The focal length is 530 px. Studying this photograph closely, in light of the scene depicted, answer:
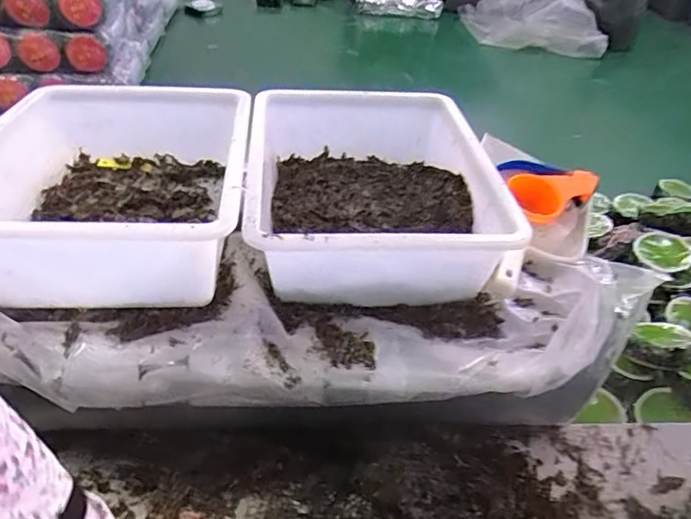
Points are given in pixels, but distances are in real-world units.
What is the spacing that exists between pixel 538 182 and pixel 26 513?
2.291 ft

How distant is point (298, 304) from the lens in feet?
1.854

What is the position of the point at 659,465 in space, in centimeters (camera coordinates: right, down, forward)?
(39.2, 25.7, 65.9)

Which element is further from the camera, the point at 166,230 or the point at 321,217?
the point at 321,217

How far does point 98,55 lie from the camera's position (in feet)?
7.425

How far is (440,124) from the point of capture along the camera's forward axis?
74.4cm

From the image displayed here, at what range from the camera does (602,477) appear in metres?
0.644

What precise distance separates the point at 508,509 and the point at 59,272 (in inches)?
20.41

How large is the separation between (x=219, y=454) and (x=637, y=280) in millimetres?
536

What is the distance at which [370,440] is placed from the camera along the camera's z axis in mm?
598

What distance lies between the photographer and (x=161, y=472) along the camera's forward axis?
593 millimetres

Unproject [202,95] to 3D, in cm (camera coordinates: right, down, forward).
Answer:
(-20.0, -23.0, 74.0)

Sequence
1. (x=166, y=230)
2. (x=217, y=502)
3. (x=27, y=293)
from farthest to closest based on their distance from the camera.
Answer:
(x=217, y=502), (x=27, y=293), (x=166, y=230)

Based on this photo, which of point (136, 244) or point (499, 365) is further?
point (499, 365)

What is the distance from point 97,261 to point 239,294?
14.2cm

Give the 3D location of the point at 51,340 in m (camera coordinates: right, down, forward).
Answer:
(-0.273, 0.076, 0.490)

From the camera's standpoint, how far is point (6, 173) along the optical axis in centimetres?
57.6

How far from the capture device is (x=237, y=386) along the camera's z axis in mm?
518

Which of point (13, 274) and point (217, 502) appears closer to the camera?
point (13, 274)

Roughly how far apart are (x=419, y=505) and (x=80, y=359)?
0.365 metres

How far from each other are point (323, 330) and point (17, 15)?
2144 mm

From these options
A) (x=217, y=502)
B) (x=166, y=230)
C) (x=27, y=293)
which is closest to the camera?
(x=166, y=230)

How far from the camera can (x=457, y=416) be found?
633 mm
